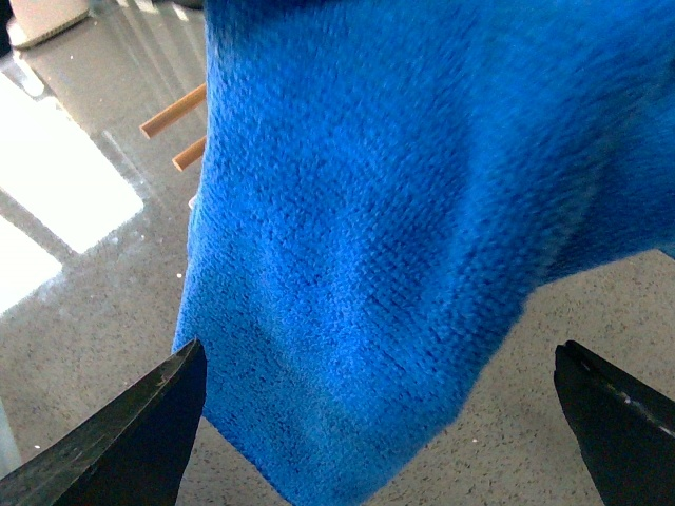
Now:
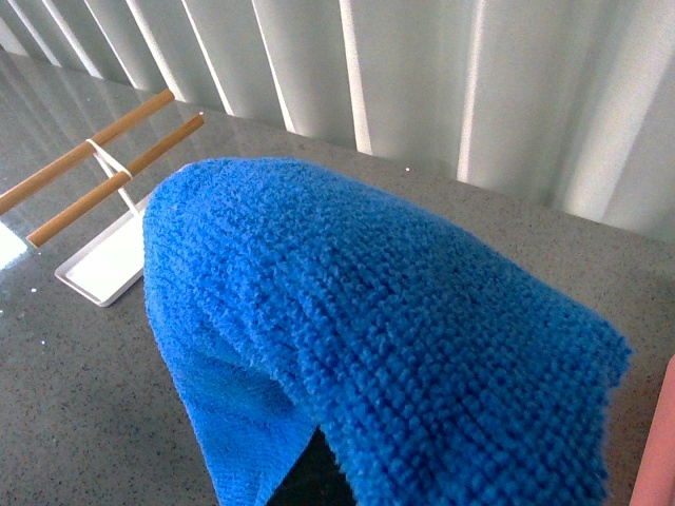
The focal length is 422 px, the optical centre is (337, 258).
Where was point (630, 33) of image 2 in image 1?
out of view
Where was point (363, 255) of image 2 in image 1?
moved
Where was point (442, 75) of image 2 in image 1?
out of view
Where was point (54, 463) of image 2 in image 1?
hidden
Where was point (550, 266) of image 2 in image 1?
out of view
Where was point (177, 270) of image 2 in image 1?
moved
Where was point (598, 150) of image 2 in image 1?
out of view
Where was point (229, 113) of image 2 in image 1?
hidden
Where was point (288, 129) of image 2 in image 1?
hidden
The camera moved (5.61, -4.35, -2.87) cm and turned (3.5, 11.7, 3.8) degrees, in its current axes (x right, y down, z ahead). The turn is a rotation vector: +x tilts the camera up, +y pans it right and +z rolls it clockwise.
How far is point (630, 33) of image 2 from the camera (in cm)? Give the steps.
Same point in image 1: out of view, so can't triangulate
Depth by eye: about 36.1 cm
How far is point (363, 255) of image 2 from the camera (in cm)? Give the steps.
Same point in image 1: it moved, so can't triangulate
Depth by eye: about 7.3 cm
